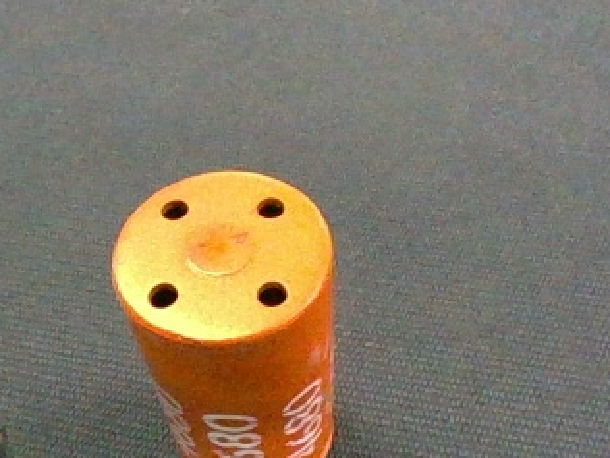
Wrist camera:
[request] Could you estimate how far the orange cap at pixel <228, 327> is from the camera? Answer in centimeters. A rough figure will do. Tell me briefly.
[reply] The distance from the camera to the orange cap at pixel <228, 327> is 15 centimeters.
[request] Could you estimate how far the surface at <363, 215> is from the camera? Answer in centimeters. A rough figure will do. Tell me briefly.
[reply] The distance from the camera to the surface at <363, 215> is 28 centimeters.
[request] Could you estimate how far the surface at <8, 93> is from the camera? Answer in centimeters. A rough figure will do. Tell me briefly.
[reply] The distance from the camera to the surface at <8, 93> is 33 centimeters.
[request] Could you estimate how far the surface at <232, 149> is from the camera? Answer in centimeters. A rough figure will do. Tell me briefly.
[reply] The distance from the camera to the surface at <232, 149> is 30 centimeters.
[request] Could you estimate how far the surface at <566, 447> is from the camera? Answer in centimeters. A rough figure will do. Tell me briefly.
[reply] The distance from the camera to the surface at <566, 447> is 22 centimeters.
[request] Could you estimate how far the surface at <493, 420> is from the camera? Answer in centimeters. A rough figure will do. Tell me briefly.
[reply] The distance from the camera to the surface at <493, 420> is 22 centimeters.
